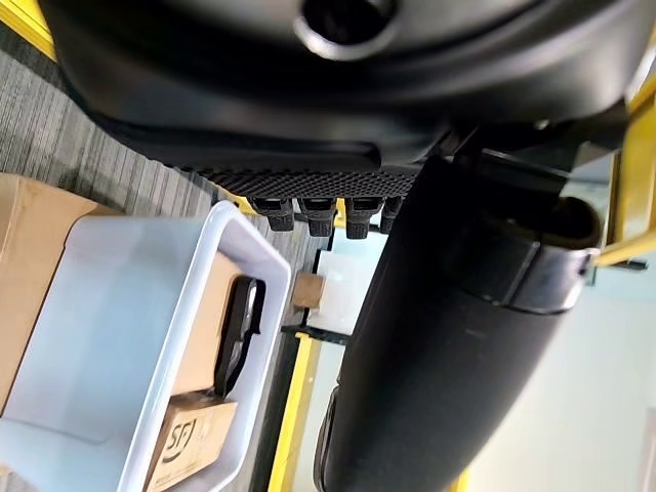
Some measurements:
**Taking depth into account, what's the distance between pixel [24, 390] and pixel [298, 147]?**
~69.1 centimetres

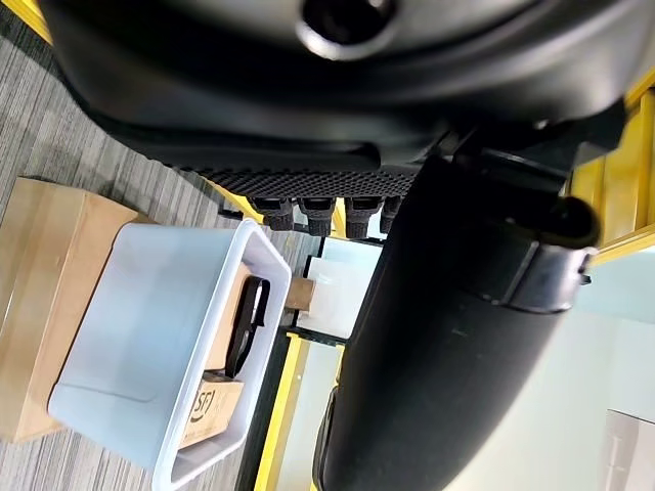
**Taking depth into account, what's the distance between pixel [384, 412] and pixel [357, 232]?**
~12.0 centimetres

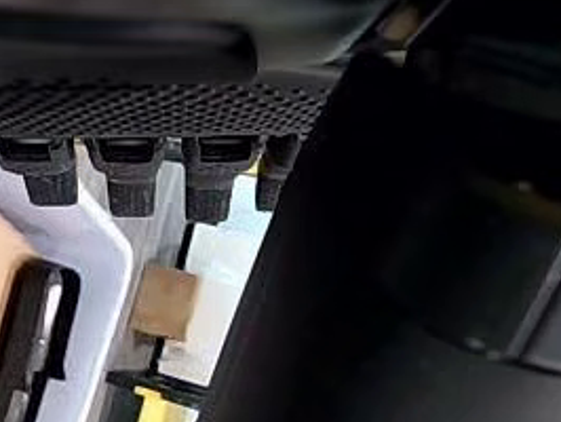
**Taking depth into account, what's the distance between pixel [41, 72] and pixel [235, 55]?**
~2.1 centimetres

